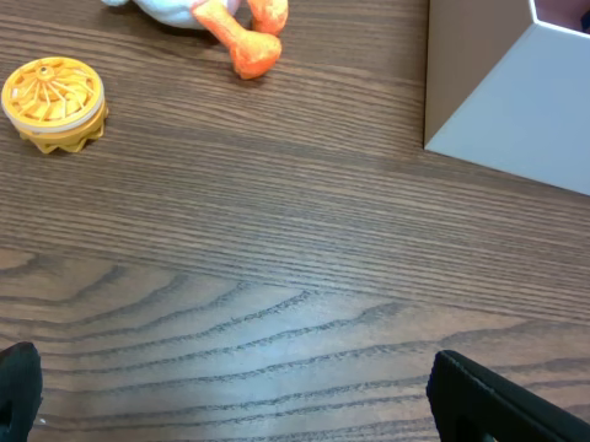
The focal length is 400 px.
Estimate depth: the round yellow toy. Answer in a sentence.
That's 202mm.

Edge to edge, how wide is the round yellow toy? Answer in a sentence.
I'd put it at 50mm.

